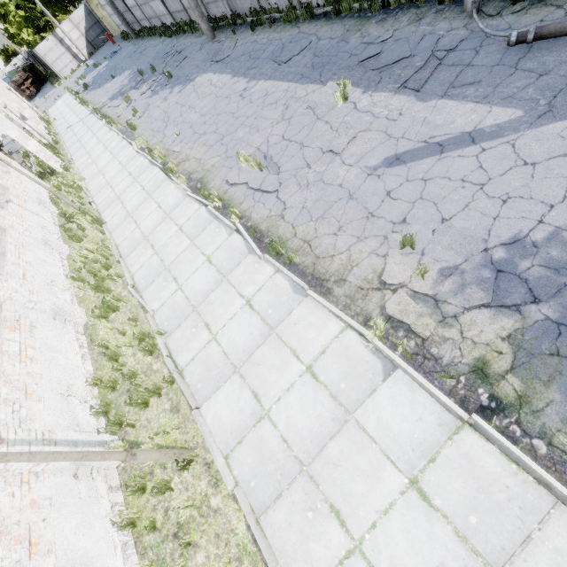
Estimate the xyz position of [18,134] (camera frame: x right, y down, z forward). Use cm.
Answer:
(-1443, -812, 1541)

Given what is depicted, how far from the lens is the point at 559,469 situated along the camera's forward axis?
9.93ft

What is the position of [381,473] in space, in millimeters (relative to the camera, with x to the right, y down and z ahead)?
(1265, 2456, 3664)

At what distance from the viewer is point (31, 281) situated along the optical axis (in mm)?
8133

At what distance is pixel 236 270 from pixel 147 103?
14891 mm

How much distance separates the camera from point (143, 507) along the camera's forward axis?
486 centimetres

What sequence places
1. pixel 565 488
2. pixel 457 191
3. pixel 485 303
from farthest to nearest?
pixel 457 191
pixel 485 303
pixel 565 488

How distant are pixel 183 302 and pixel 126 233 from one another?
4770 millimetres

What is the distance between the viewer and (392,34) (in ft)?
26.9

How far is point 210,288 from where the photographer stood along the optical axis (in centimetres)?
668

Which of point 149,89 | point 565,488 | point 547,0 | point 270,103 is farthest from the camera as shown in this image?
point 149,89

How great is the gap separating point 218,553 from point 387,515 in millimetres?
2493

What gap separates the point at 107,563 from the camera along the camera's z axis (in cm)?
414

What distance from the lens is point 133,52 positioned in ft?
82.5

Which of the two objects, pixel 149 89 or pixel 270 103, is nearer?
pixel 270 103

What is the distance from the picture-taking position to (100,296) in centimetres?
862

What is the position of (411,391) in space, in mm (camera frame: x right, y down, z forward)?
(1762, 1482, 3902)

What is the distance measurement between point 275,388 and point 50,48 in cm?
5247

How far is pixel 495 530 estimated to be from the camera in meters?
3.02

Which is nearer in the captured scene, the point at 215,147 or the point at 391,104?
the point at 391,104

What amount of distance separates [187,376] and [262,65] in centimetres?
1227

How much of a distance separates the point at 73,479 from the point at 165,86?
61.4 feet

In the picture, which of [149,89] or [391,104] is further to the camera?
[149,89]
